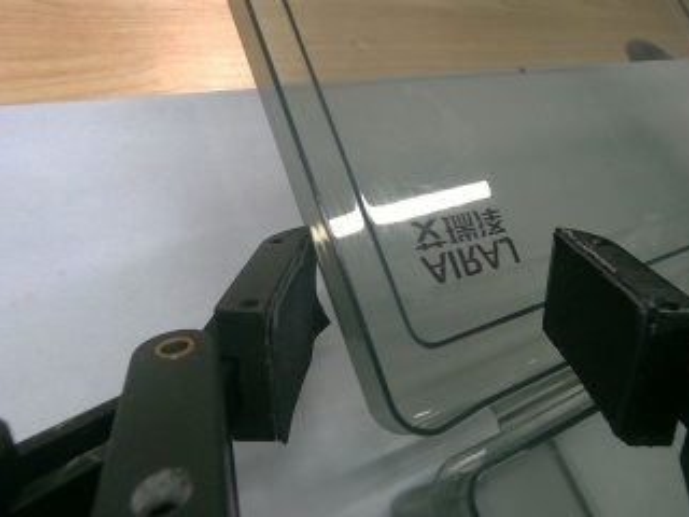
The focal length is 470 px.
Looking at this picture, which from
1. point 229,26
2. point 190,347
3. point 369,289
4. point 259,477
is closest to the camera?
point 190,347

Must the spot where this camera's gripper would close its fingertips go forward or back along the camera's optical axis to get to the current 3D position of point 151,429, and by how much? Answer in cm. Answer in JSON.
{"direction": "back", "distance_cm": 5.5}

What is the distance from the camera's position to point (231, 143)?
0.144 meters

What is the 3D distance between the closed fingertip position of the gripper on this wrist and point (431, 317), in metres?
0.021

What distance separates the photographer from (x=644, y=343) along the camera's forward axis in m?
0.063

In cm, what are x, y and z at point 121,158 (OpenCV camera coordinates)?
(-6.0, -2.7, 13.2)

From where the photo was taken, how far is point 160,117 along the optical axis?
14.2cm

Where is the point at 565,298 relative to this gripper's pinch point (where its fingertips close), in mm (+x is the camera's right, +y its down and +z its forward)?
(22, 6, -25)

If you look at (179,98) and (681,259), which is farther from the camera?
(681,259)

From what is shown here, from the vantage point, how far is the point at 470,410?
0.111 m

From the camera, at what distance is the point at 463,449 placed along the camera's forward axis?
0.109m

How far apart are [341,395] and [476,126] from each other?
0.121 m

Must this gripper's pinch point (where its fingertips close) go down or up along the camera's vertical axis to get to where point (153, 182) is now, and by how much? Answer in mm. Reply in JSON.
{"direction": "up", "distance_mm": 23}

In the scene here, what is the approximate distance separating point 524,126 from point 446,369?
11.4cm

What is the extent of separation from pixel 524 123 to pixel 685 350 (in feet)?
0.457

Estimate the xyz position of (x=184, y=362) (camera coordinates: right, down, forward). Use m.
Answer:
(-0.022, 0.014, 0.067)

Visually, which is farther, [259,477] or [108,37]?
[108,37]

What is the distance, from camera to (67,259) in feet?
0.380

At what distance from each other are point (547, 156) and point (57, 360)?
0.558ft

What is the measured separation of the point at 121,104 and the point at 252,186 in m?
0.045

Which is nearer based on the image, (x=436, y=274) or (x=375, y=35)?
(x=436, y=274)

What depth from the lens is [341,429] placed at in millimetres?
111

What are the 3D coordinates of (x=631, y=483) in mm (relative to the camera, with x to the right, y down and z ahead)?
(74, 58, 113)

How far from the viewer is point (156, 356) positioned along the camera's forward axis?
0.226ft

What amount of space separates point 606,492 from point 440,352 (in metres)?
0.054

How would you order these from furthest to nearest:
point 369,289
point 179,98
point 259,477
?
1. point 179,98
2. point 369,289
3. point 259,477

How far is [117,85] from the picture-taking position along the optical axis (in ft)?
0.560
